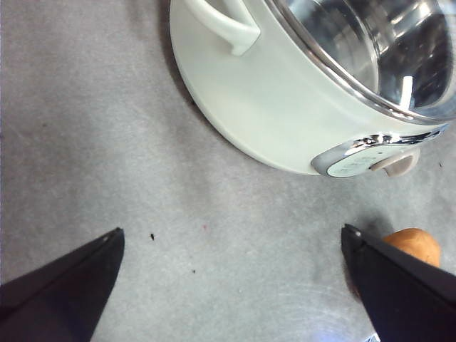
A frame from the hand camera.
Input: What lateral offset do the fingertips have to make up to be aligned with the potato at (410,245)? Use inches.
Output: right: 6.7
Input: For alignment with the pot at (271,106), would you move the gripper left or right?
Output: right
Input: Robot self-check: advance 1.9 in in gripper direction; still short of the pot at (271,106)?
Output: Yes.
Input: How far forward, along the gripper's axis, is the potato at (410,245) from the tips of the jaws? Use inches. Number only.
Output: 6.0
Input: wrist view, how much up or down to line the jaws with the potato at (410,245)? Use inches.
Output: down: 4.1
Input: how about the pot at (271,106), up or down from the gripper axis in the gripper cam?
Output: up
